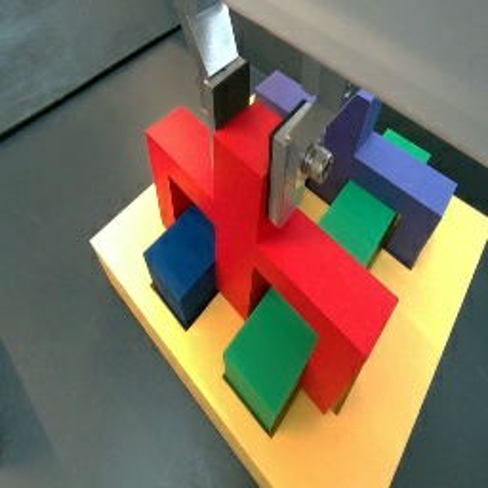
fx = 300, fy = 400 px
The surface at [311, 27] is 0.203 meters above the table.
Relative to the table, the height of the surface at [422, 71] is 0.206 meters.
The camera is 0.240 meters above the table.
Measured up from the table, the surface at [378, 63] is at 0.204 meters.
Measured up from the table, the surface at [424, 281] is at 0.053 meters.
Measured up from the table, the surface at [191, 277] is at 0.082 meters.
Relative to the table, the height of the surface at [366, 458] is 0.054 meters.
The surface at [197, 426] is 0.000 meters above the table.
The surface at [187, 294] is 0.080 meters above the table.
